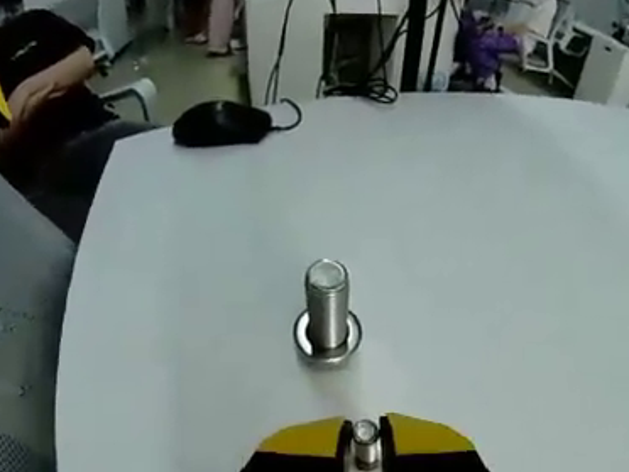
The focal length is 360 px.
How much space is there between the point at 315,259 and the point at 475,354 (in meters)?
0.121

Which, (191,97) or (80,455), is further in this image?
(191,97)

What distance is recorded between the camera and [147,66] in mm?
2988

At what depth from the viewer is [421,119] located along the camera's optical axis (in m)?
0.394

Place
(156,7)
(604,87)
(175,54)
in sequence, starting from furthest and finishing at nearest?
(156,7) > (175,54) > (604,87)

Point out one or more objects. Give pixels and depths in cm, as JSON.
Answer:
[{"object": "washer", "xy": [366, 442], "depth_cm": 11.1}, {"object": "stud", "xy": [327, 308], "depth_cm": 14.8}]

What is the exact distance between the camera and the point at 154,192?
0.305 metres

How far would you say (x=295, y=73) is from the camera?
69.57 inches

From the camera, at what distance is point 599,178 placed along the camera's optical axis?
31.9 cm

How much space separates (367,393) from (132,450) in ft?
0.441

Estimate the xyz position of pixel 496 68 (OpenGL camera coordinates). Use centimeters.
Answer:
(108.2, 105.3, -180.9)

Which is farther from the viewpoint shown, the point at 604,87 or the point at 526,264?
the point at 604,87

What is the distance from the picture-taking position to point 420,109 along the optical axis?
0.416 meters

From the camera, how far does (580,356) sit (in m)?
0.173

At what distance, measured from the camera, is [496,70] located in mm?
1822

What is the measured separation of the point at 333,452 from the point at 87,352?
0.624ft

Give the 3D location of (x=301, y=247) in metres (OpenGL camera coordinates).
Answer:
(-0.009, -0.008, -0.249)

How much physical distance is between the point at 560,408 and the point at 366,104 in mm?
386
